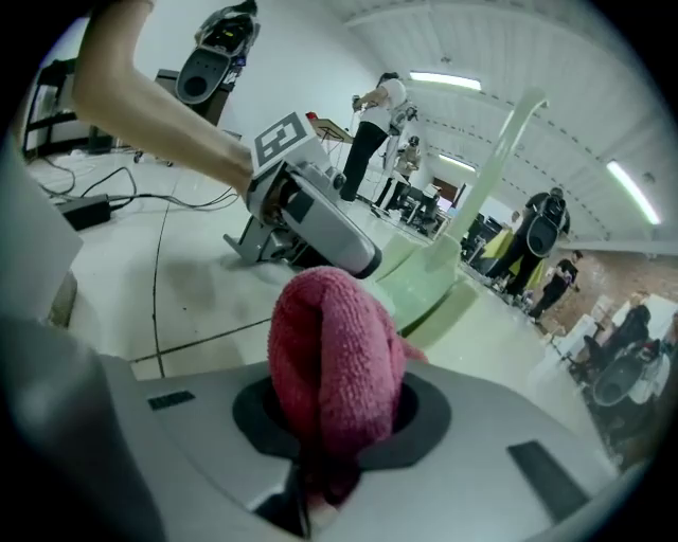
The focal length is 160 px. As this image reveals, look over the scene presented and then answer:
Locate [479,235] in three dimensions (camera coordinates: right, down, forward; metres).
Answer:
(3.389, -0.875, 3.228)

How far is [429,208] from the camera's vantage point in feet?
11.463

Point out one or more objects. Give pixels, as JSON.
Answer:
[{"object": "red cloth", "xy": [334, 360]}]

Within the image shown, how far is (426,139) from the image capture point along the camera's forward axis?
3931mm

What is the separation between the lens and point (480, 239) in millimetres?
3206

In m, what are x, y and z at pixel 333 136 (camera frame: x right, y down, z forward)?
(-0.134, -1.713, 1.670)

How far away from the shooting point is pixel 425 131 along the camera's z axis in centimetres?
354.7

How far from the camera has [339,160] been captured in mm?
2712

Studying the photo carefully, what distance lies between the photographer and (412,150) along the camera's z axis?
94.81 inches

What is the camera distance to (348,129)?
157.8 centimetres

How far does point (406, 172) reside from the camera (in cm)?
270.8
